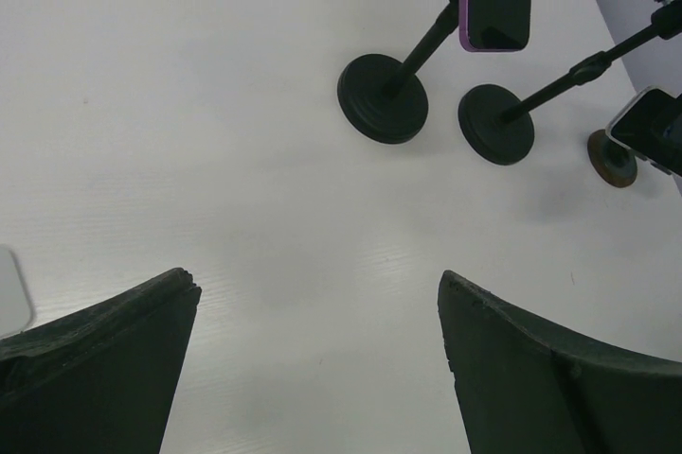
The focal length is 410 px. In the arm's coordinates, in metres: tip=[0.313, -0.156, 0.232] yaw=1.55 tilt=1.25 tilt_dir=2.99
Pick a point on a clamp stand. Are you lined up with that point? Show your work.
Clamp stand: pixel (382, 92)
Where the gripper would land if lowered vertically: (233, 334)
Gap right in the picture ≈ 0.140 m
Gap up in the picture ≈ 0.268 m
Picture right, in the arm's axes = (cos(yaw), sin(yaw)) = (cos(1.55), sin(1.55)) = (0.021, 1.000)
Picture up, in the arm's axes = (-sin(yaw), cos(yaw)) = (-1.000, 0.021)
Move = gap right × picture right + gap up × picture up = 0.140 × (0.021, 1.000) + 0.268 × (-1.000, 0.021) = (-0.265, 0.146) m
Goal = tip + move = (0.313, -0.156) + (-0.265, 0.146) = (0.048, -0.010) m
Distance to move = √((-0.265)² + 0.146²) = 0.303 m
Lined up (within 0.02 m)? 0.303 ≥ 0.02, so no
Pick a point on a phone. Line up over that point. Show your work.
Phone: pixel (493, 19)
Where the gripper would land if lowered vertically: (233, 334)
Gap right in the picture ≈ 0.147 m
Gap up in the picture ≈ 0.212 m
Picture right, in the arm's axes = (cos(yaw), sin(yaw)) = (cos(1.55), sin(1.55)) = (0.021, 1.000)
Picture up, in the arm's axes = (-sin(yaw), cos(yaw)) = (-1.000, 0.021)
Move = gap right × picture right + gap up × picture up = 0.147 × (0.021, 1.000) + 0.212 × (-1.000, 0.021) = (-0.209, 0.151) m
Goal = tip + move = (0.313, -0.156) + (-0.209, 0.151) = (0.104, -0.005) m
Distance to move = √((-0.209)² + 0.151²) = 0.258 m
Already lined up (within 0.02 m)? 0.258 ≥ 0.02, so no
